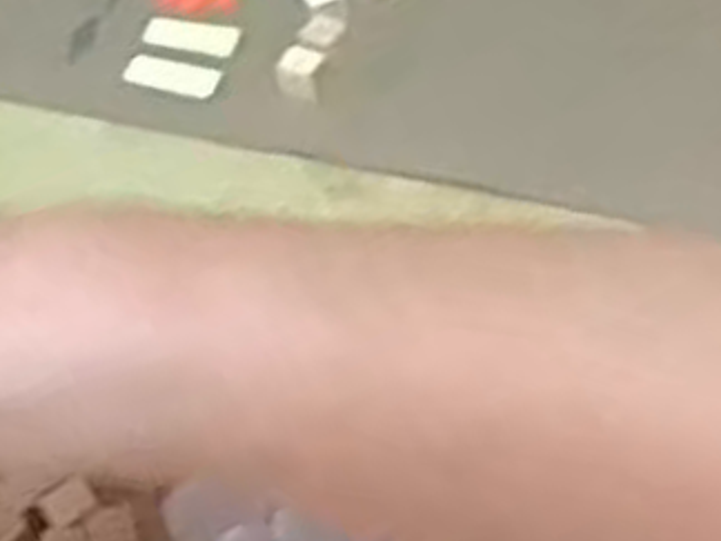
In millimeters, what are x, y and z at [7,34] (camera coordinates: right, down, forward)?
(-107, -72, 534)

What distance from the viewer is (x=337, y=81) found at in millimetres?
506

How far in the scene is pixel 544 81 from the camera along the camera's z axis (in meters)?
0.507

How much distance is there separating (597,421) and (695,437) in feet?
0.049

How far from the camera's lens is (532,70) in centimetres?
50.9

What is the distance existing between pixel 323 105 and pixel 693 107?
10.4 centimetres

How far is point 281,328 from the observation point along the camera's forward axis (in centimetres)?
27.0

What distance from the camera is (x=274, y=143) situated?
495mm

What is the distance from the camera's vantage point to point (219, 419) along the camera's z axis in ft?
0.889

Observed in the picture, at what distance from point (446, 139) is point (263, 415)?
23.3 cm

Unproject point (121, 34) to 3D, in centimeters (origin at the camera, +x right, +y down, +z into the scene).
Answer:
(-7.2, -7.1, 52.9)

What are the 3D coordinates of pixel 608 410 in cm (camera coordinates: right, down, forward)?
(3.8, 2.1, 27.5)

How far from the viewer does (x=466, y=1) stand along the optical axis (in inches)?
20.73

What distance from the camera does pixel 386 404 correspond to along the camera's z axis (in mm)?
275

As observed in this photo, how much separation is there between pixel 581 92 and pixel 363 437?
24.8 centimetres

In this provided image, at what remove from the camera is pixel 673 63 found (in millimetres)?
508

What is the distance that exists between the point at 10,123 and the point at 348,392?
0.258 m
